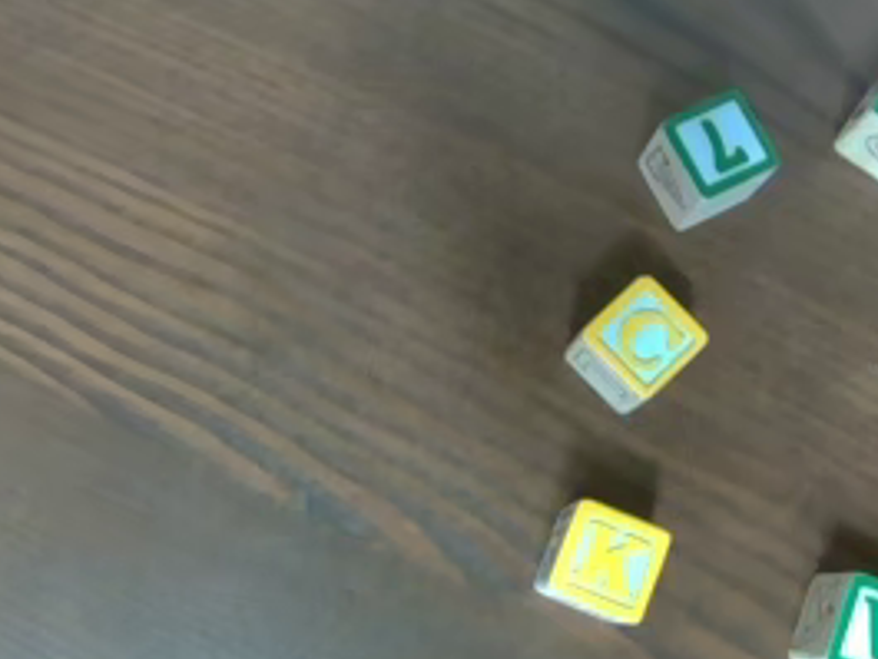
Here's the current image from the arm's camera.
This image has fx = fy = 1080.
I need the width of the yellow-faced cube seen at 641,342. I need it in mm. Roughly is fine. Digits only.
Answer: 37
